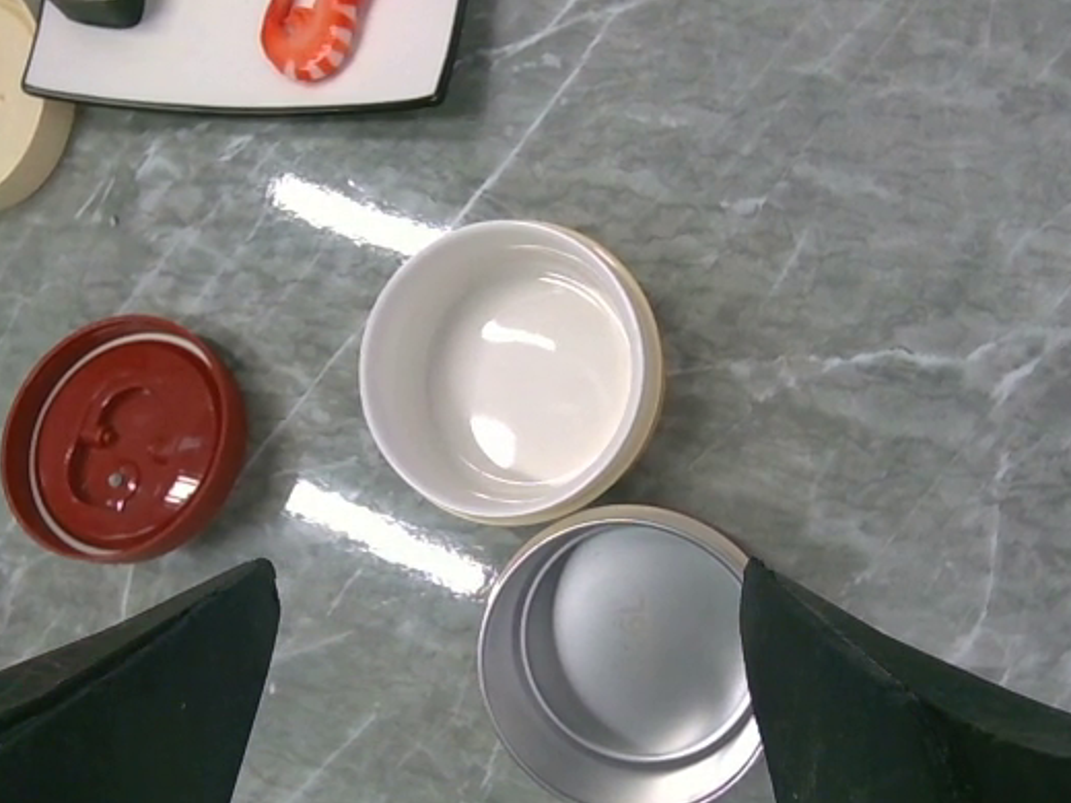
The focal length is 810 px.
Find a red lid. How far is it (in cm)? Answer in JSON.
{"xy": [126, 429], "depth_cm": 38.4}
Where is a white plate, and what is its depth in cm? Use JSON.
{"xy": [194, 54], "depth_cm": 37.2}
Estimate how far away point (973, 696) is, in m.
0.09
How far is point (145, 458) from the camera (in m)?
0.38
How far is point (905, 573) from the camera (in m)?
0.32
